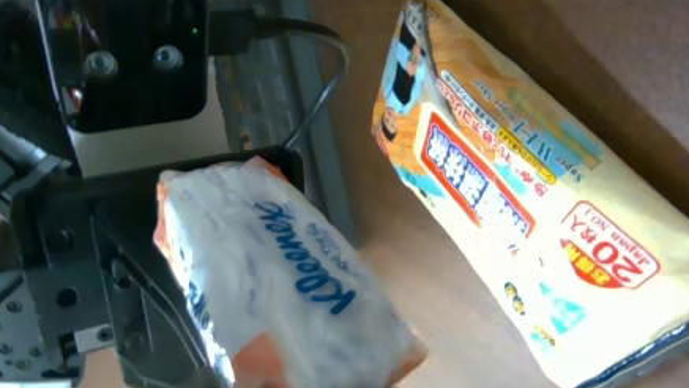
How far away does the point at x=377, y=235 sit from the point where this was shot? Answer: 52.9 centimeters
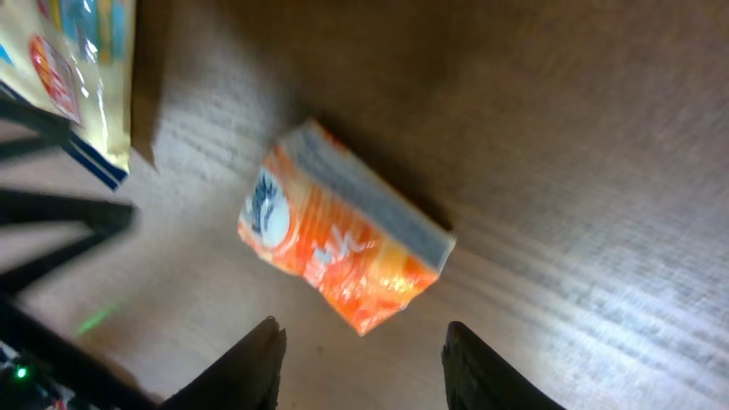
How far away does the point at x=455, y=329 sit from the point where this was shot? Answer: 8.7 centimeters
